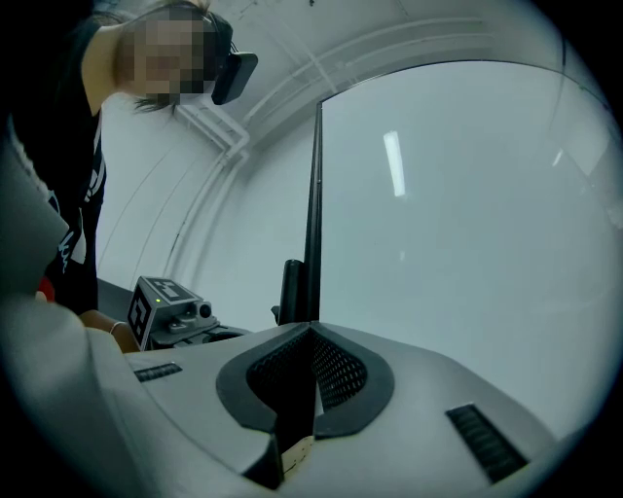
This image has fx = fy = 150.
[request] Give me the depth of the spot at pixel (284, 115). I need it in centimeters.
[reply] Depth: 140.7 centimeters.
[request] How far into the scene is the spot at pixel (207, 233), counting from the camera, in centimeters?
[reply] The spot at pixel (207, 233) sits about 115.3 centimeters away.
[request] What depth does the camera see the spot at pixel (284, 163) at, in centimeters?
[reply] I'd estimate 125.5 centimeters.
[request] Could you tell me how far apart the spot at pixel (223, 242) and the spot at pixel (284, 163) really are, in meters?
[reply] Approximately 0.932 meters.
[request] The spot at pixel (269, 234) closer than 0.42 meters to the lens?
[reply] no
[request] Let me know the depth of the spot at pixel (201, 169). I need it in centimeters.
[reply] 115.6 centimeters or so.
